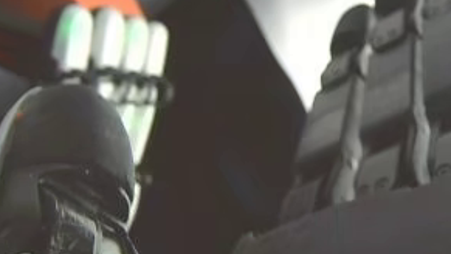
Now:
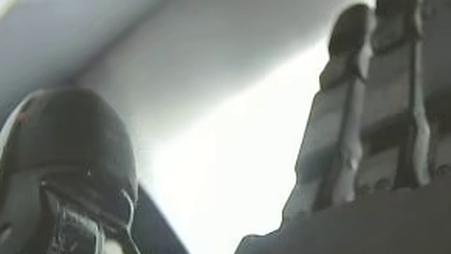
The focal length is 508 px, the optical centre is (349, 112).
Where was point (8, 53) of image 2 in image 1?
out of view
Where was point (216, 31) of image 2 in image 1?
out of view
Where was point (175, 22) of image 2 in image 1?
out of view
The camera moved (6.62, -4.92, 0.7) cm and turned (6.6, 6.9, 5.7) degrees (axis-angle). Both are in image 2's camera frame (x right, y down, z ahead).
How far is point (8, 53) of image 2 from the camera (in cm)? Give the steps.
In image 1: out of view, so can't triangulate
Estimated depth ≈ 32.9 cm
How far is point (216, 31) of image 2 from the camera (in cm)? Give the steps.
In image 1: out of view, so can't triangulate
Estimated depth ≈ 41.4 cm
